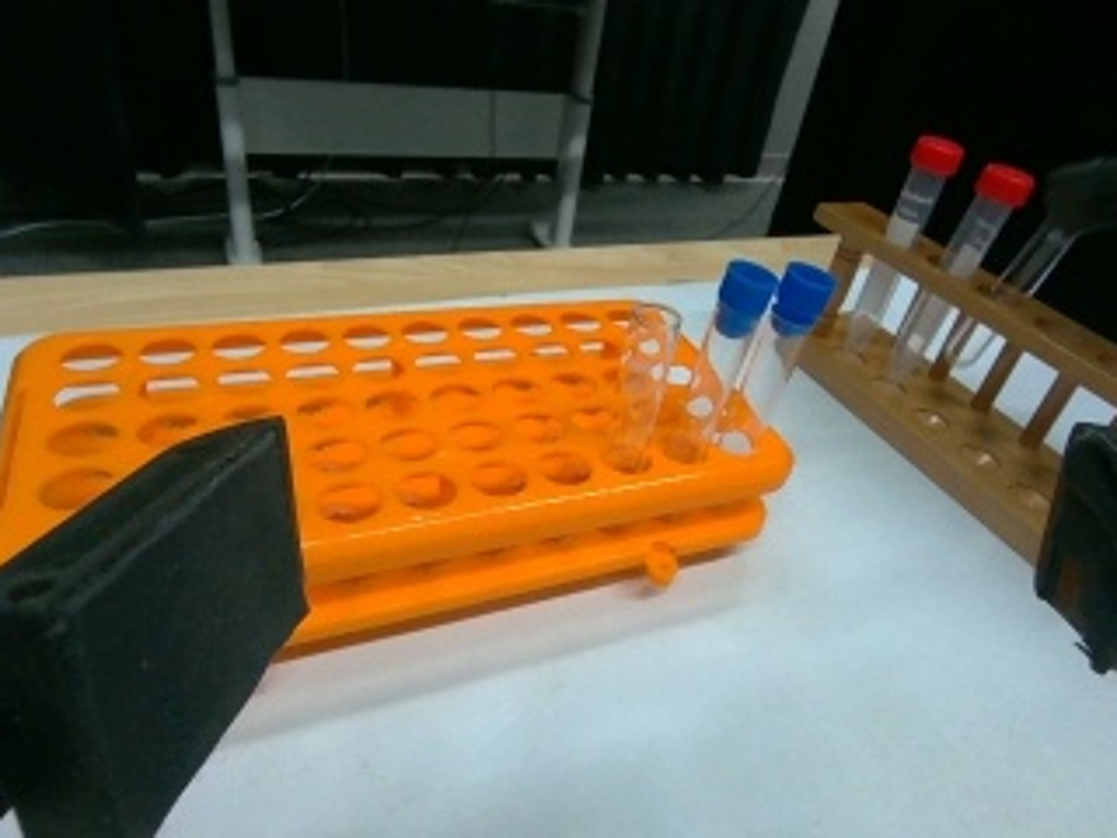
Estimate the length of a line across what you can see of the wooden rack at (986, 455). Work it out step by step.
Physical span ≈ 8.9 cm
Edge pixels: (984, 518), (1088, 332)
Span in the image = sqrt((1088 - 984)^2 + (518 - 332)^2) = 213 px
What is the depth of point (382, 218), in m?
1.965
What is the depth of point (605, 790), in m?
0.212
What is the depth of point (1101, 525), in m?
0.076
